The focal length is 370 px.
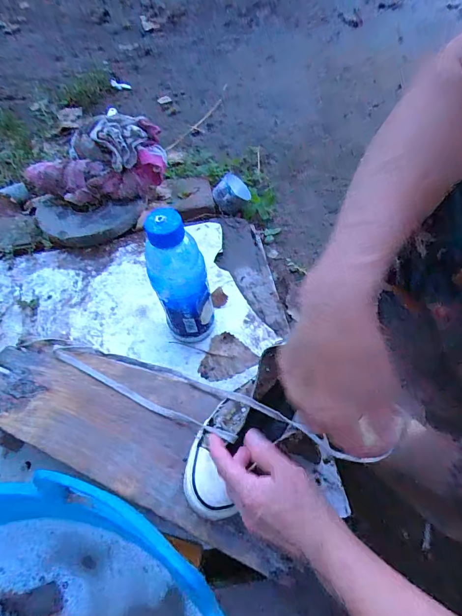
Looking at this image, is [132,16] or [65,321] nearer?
[65,321]

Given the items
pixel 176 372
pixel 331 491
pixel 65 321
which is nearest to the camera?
pixel 331 491

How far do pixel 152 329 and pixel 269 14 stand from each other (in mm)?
1353

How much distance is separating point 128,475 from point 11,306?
364mm

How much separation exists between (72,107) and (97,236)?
64.5 cm

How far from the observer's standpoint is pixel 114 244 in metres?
0.67

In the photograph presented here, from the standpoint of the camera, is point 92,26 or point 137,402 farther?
point 92,26

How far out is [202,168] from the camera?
804 millimetres

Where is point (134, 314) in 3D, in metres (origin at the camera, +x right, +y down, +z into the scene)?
(-0.151, 0.010, 0.584)

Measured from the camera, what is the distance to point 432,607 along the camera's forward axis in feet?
0.73

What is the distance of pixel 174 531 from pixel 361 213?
360mm

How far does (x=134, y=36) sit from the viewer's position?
4.170 feet

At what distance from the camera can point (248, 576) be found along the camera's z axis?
38.7 cm

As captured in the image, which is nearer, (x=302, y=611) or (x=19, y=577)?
(x=19, y=577)

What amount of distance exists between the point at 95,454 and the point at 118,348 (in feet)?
0.57

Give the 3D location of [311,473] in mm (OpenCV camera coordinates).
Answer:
(95, 195, 436)

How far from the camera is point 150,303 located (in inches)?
23.30

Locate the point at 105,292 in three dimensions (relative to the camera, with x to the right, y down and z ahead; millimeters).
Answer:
(-207, -26, 614)

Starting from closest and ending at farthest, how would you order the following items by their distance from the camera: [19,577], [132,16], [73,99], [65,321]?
1. [19,577]
2. [65,321]
3. [73,99]
4. [132,16]

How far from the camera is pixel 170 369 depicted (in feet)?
1.72

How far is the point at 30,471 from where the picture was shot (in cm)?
46.1

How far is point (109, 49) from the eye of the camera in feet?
4.04

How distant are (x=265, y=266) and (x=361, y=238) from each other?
39.4cm
